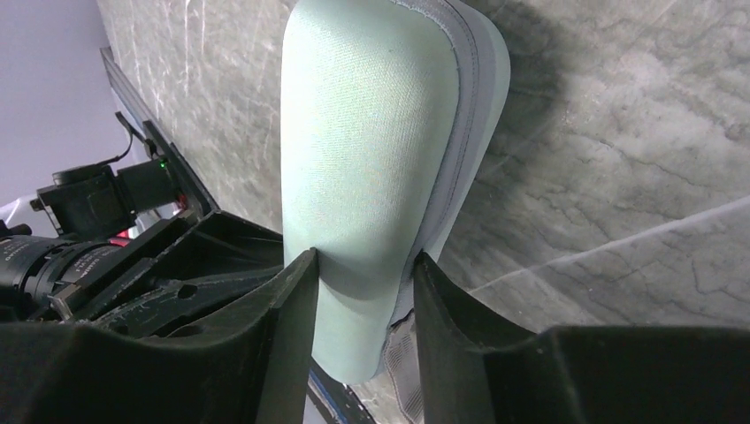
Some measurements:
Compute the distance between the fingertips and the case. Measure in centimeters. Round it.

6 cm.

